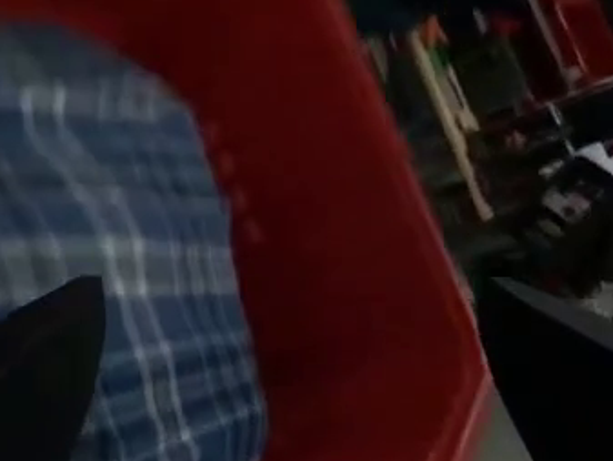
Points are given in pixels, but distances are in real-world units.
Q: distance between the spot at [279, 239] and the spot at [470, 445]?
21.6 cm
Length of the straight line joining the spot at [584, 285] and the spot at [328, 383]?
25.9 cm
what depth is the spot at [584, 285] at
28.6 cm
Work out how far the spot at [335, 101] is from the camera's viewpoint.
46.3 cm
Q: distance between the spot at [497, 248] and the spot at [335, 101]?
18.9 cm
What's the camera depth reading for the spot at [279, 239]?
50.6 cm
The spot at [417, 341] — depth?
47.3 cm
